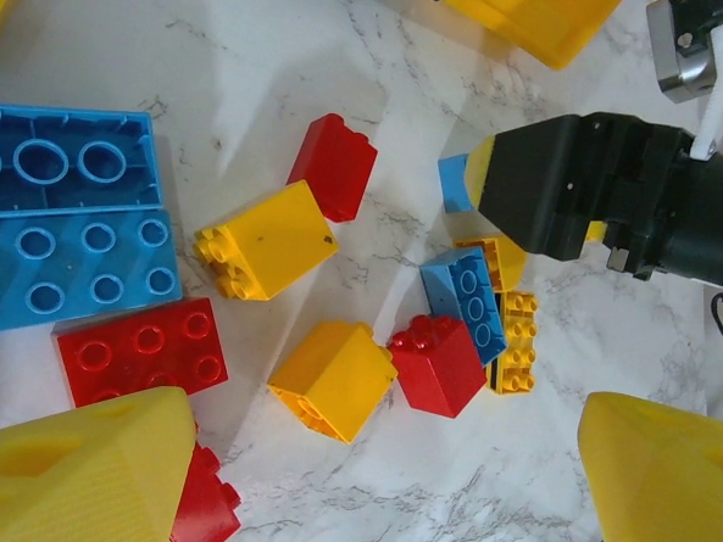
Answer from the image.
Q: A horizontal scan of the image sees the red lego at pixel x=335, y=161 before the blue lego at pixel x=61, y=161. At which edge, right or left, does the scan finish?
A: left
Q: With x set to the small blue brick at pixel x=457, y=280's center column, would img[:, :x] contain the red lego at pixel x=335, y=161's center?
A: yes
Q: Suppose the picture is spun 180°: on which side of the small blue brick at pixel x=457, y=280 does the yellow lego at pixel x=332, y=383 land, right or left?
A: right
Q: If I poke the blue lego at pixel x=61, y=161 on its left side, will it slide toward the centre of the photo?
A: yes
